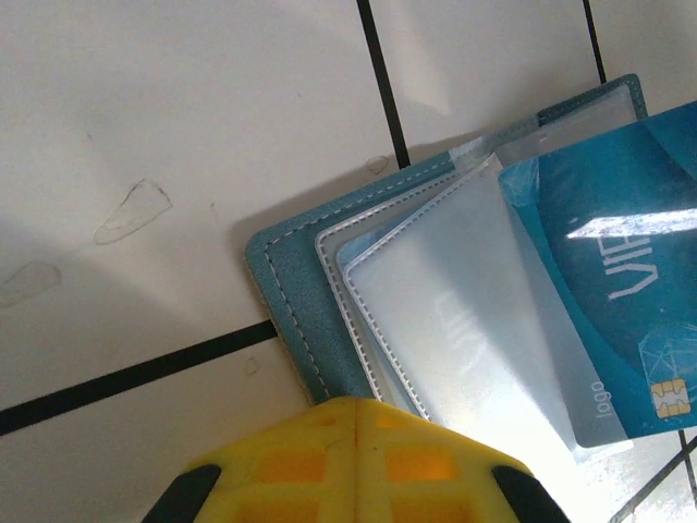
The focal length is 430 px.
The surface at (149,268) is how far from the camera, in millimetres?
81 mm
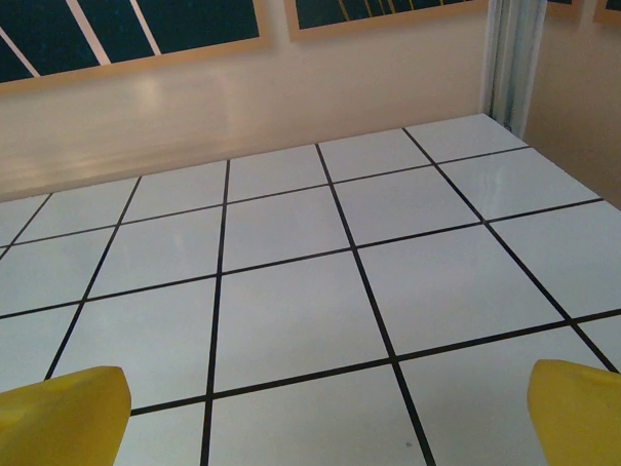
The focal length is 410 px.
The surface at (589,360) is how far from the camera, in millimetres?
198 mm
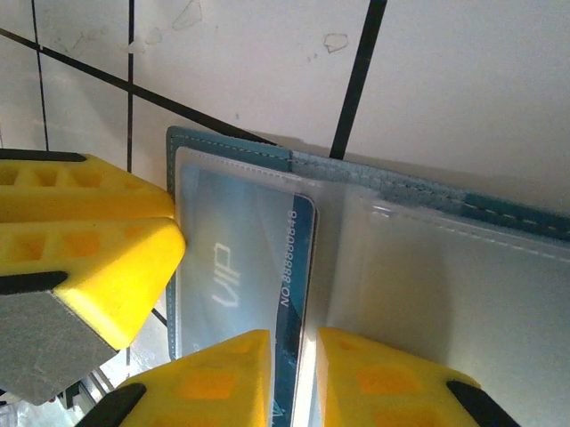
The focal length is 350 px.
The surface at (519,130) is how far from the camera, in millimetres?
62 mm
